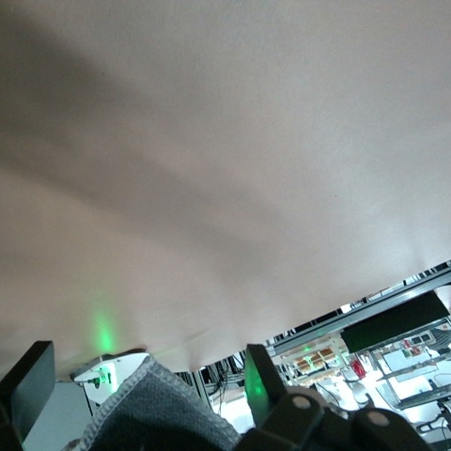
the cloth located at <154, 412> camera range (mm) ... 161
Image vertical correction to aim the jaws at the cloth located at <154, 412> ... down
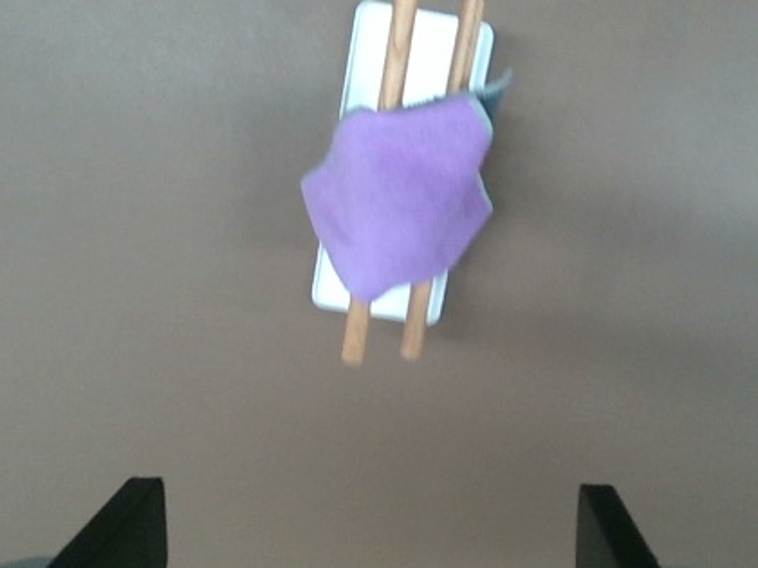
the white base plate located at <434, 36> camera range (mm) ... 530
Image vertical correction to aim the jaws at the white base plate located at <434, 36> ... up
